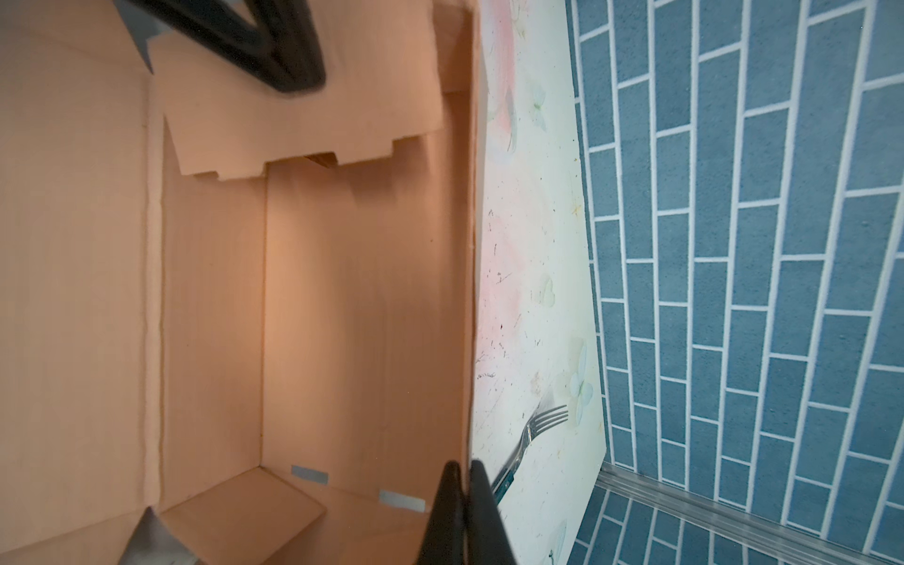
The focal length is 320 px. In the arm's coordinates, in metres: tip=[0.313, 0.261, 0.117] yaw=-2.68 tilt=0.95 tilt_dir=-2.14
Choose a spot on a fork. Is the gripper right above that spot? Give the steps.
Fork: pixel (544, 420)
Spot straight below the gripper: (352, 426)
Error right in the image: about 0.282 m
Error up in the image: about -0.098 m
Image right, in the arm's axes = (cos(yaw), sin(yaw)) = (cos(-2.68), sin(-2.68)) = (-0.895, -0.445)
Image up, in the arm's axes = (-sin(yaw), cos(yaw)) = (0.445, -0.895)
Move = error right * image right + error up * image up = 0.282 * (-0.895, -0.445) + (-0.098) * (0.445, -0.895) = (-0.296, -0.038) m
New position = tip + move = (0.313, 0.261) + (-0.296, -0.038) = (0.017, 0.223) m
Length of the move = sqrt((-0.296)^2 + (-0.038)^2) = 0.298 m
Lined up (within 0.02 m)? 0.298 >= 0.02, so no
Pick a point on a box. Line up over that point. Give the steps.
Box: pixel (237, 328)
Spot straight below the gripper: (352, 426)
Error right in the image: about -0.026 m
Error up in the image: about 0.036 m
Image right, in the arm's axes = (cos(yaw), sin(yaw)) = (cos(-2.68), sin(-2.68)) = (-0.895, -0.445)
Image up, in the arm's axes = (-sin(yaw), cos(yaw)) = (0.445, -0.895)
Move = error right * image right + error up * image up = -0.026 * (-0.895, -0.445) + 0.036 * (0.445, -0.895) = (0.039, -0.021) m
New position = tip + move = (0.313, 0.261) + (0.039, -0.021) = (0.352, 0.240) m
Length of the move = sqrt(0.039^2 + (-0.021)^2) = 0.044 m
Lined up to begin with (within 0.02 m)? 0.044 >= 0.02, so no
